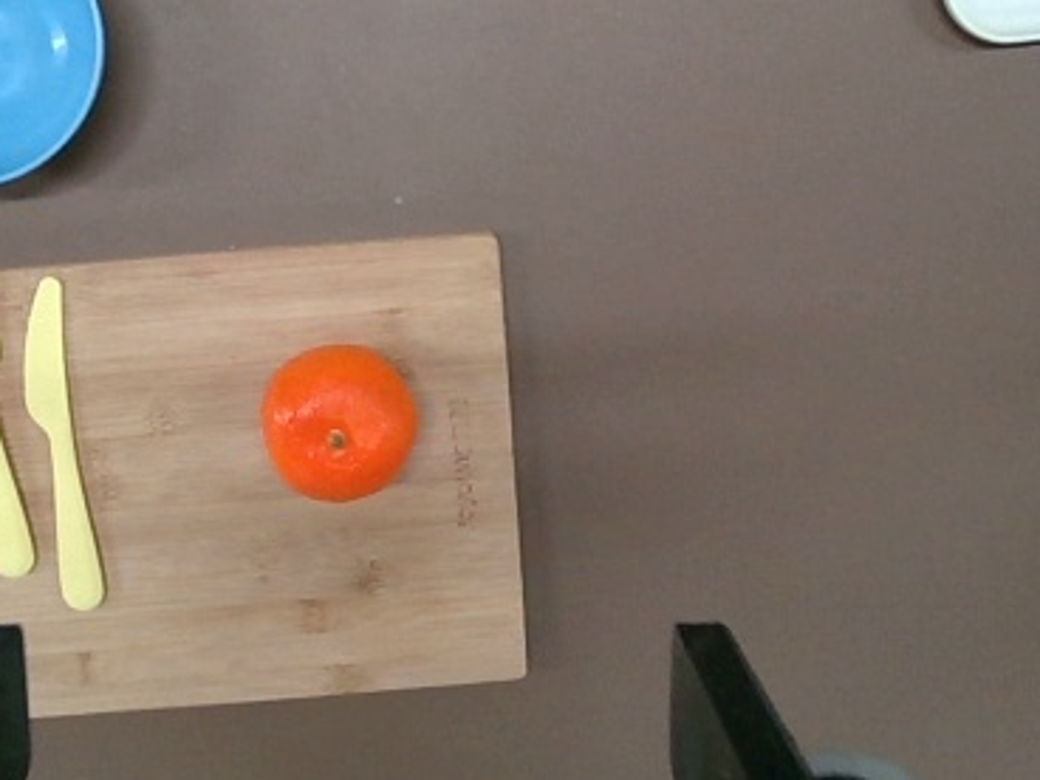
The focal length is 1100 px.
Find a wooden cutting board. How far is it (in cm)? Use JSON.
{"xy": [213, 592], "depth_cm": 57.2}
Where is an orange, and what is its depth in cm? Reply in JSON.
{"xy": [340, 425], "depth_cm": 50.5}
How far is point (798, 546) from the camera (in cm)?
58.8
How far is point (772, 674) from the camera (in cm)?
59.3
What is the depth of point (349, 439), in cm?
50.6
